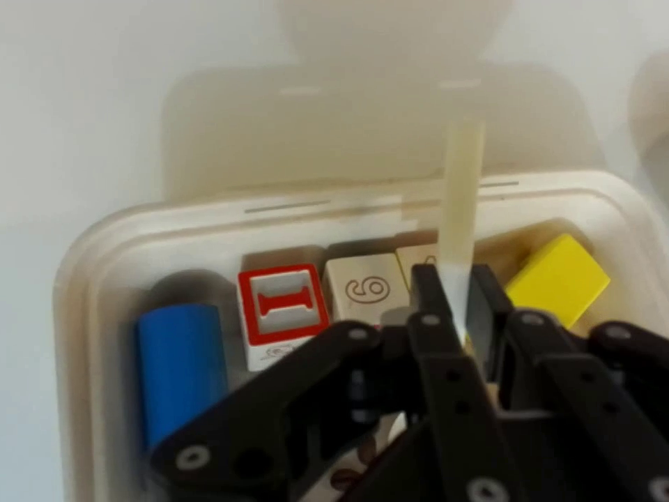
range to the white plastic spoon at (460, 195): 6 inches
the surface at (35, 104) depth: 9 inches
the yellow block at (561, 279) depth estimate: 9 inches
